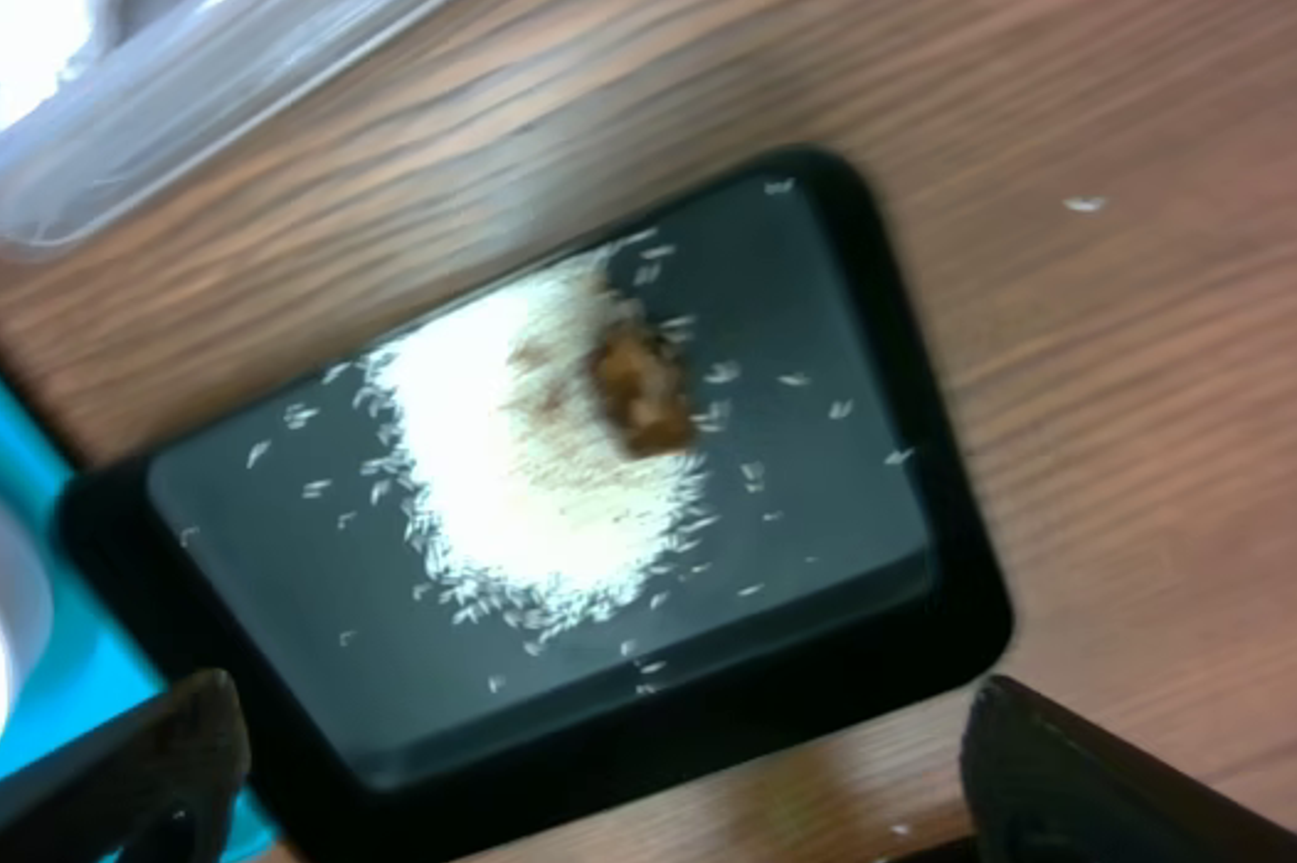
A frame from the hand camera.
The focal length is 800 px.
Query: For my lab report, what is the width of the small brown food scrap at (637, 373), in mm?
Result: The small brown food scrap at (637, 373): about 27 mm.
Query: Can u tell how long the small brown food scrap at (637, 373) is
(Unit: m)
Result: Around 0.04 m, longest side.
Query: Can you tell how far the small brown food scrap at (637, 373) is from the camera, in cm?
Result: 25 cm, roughly.
